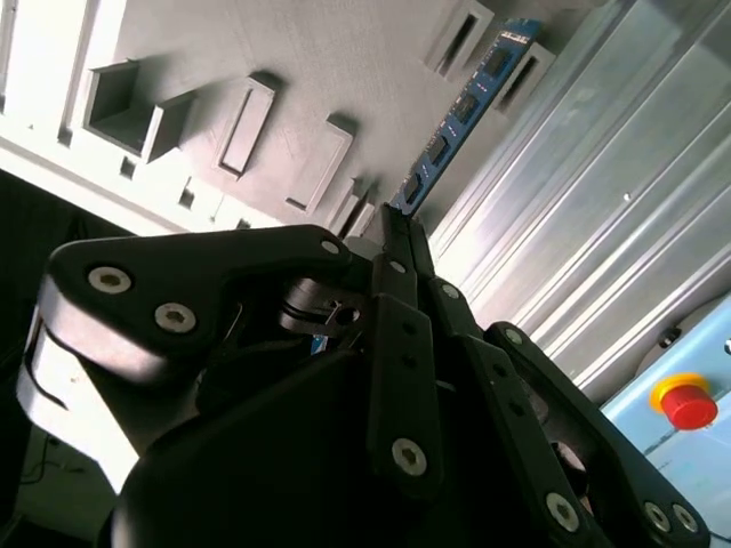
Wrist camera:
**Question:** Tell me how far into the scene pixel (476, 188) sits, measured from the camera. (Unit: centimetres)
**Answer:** That's 27.7 centimetres.

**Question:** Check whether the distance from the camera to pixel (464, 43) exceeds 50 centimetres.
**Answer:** Nope.

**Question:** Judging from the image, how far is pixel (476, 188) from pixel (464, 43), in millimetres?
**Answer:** Roughly 90 millimetres in a straight line.

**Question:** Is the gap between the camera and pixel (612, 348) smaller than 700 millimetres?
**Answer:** Yep.

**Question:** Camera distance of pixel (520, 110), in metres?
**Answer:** Its depth is about 0.253 metres.

